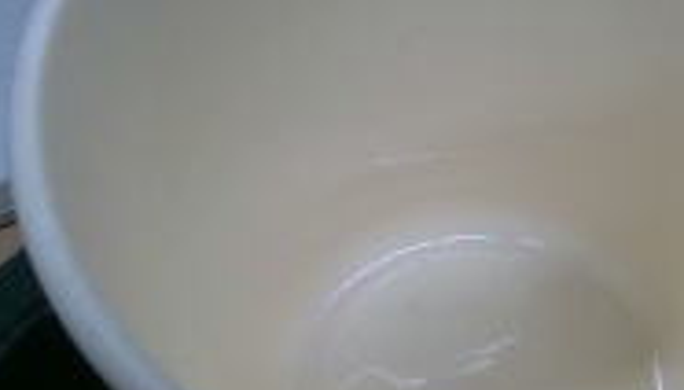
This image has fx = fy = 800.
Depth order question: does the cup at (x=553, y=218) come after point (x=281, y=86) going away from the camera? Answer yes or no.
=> Yes
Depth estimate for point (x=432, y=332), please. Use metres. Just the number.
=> 0.130
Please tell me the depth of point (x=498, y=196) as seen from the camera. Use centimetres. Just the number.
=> 13.5
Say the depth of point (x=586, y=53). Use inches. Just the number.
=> 4.2
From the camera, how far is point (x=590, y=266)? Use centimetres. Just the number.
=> 13.4
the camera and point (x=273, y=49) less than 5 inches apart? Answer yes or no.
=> Yes
